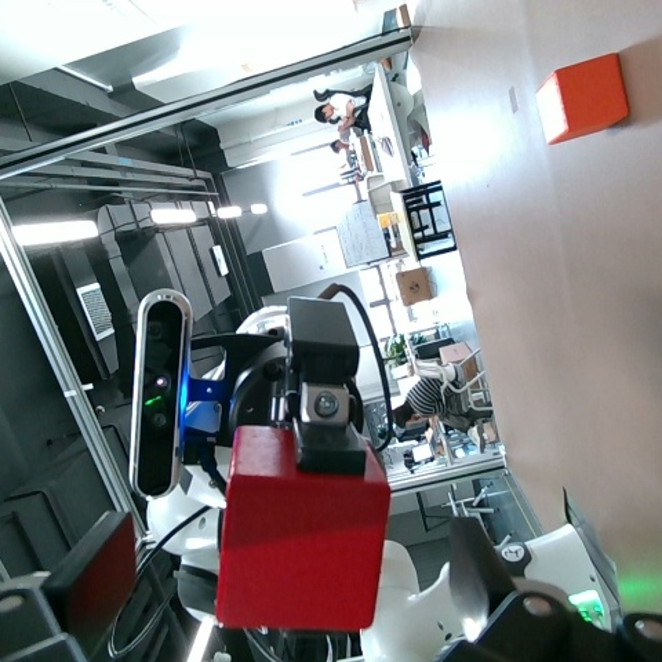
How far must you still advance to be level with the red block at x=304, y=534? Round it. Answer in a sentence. Projected onto the approach axis, the distance from the fingertips to the red block at x=304, y=534 comes to 5 centimeters.
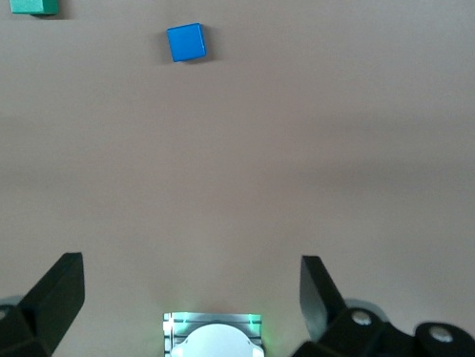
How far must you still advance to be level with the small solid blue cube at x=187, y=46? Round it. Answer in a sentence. Projected onto the approach axis, the distance from the fingertips to the small solid blue cube at x=187, y=46 comes to 41 centimeters.
